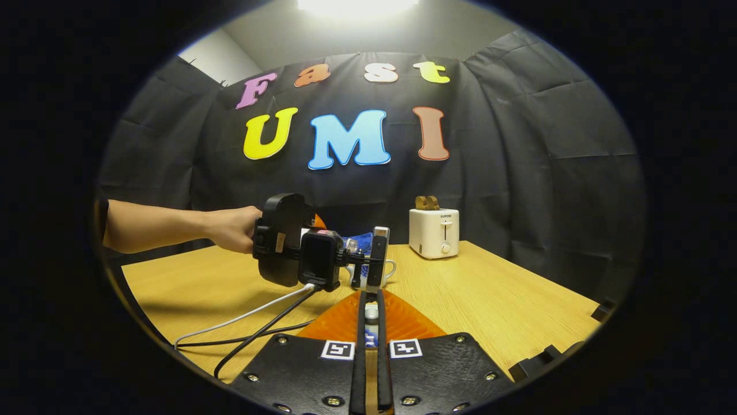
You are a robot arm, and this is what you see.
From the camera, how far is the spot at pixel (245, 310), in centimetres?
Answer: 22.7 centimetres
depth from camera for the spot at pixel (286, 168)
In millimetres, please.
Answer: 764 millimetres
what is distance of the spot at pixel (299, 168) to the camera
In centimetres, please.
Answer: 76.2 centimetres
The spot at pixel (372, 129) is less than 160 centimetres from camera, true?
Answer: yes
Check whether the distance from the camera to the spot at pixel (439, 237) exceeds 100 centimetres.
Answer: no
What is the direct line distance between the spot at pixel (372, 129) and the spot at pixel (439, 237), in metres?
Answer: 0.587 metres
